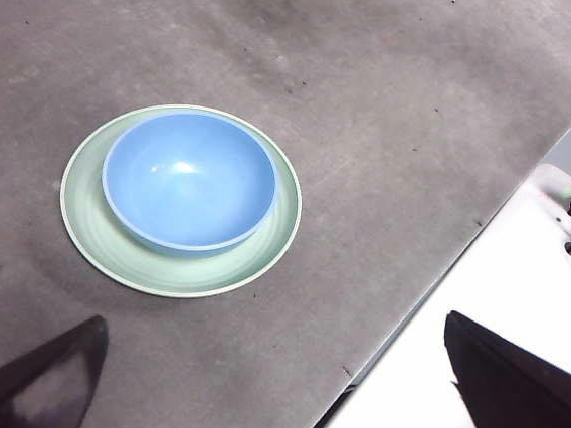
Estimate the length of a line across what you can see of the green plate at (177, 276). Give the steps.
True size ≈ 20.2 cm
Opposite edges: (60, 201), (301, 201)
Size in the image = 301 − 60 = 241 px
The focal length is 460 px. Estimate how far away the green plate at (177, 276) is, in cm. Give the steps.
Distance from the camera = focal length × true size ÷ size in the image = 460 × 20.2 ÷ 241 = 38.6 cm
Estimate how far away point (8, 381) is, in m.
0.088
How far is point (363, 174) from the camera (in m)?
0.481
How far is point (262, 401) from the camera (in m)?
0.337
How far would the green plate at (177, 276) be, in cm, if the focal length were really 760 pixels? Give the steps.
Distance from the camera = focal length × true size ÷ size in the image = 760 × 20.2 ÷ 241 = 63.7 cm
